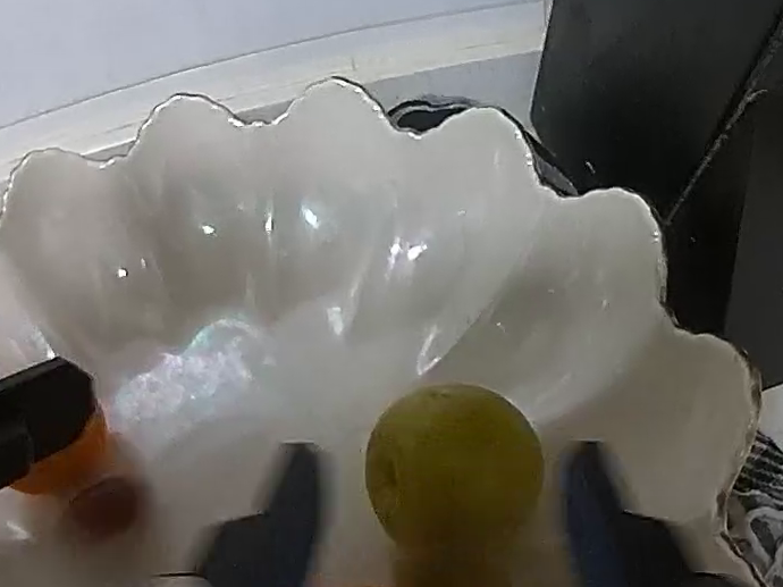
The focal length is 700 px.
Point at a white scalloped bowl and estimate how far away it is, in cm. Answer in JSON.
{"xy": [320, 127], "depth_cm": 25.2}
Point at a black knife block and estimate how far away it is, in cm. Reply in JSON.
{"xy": [751, 2], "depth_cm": 13.5}
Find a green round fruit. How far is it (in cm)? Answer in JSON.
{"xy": [456, 468], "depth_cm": 16.9}
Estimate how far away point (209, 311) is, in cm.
25.7
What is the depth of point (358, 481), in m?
0.211
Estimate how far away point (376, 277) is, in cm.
25.1
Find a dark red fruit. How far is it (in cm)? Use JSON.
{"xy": [110, 508], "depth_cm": 20.6}
